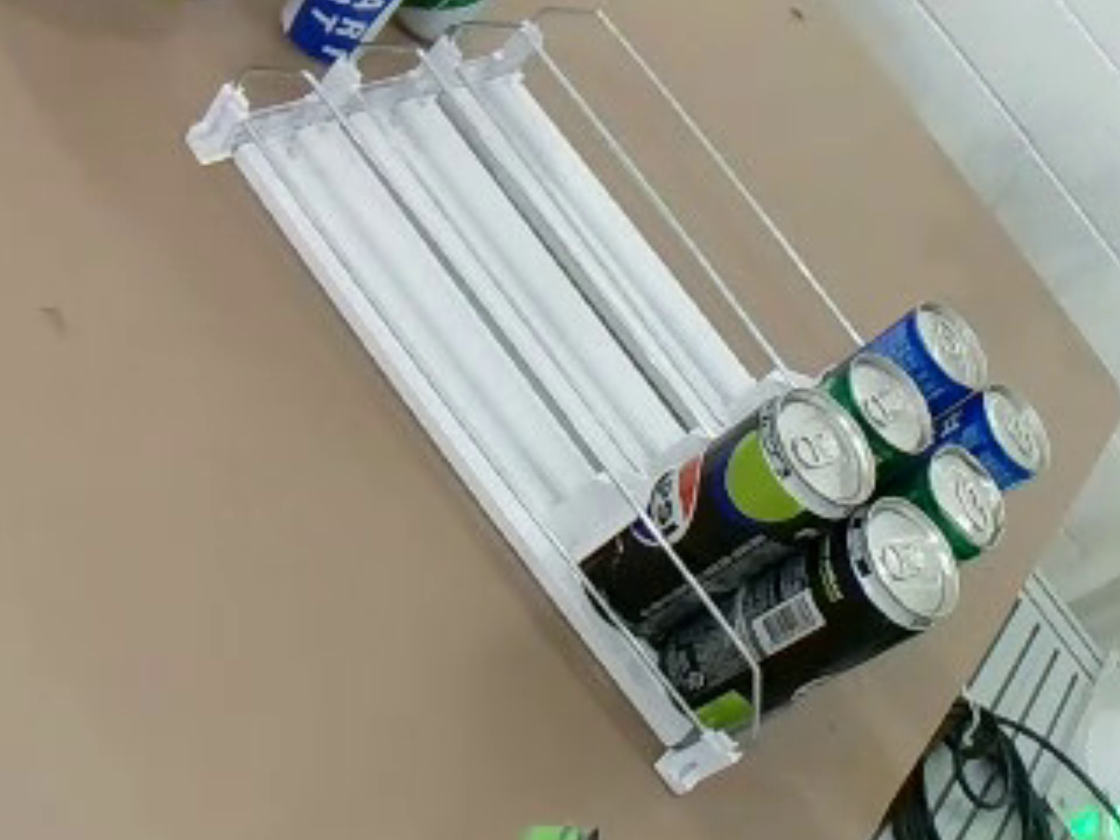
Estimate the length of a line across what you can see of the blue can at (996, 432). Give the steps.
Physical size: about 5.6 cm
Opposite edges: (955, 406), (1047, 464)
Apparent size = sqrt((1047 - 955)^2 + (464 - 406)^2) = 109 px
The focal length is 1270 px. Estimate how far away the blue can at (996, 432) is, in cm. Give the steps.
Distance = focal length * physical size / apparent size = 1270 * 5.6 / 109 = 65.2 cm
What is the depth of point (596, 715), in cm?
54.6
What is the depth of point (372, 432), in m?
0.537
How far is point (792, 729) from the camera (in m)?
0.621
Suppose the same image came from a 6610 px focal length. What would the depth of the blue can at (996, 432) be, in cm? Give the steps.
Distance = focal length * physical size / apparent size = 6610 * 5.6 / 109 = 339.6 cm
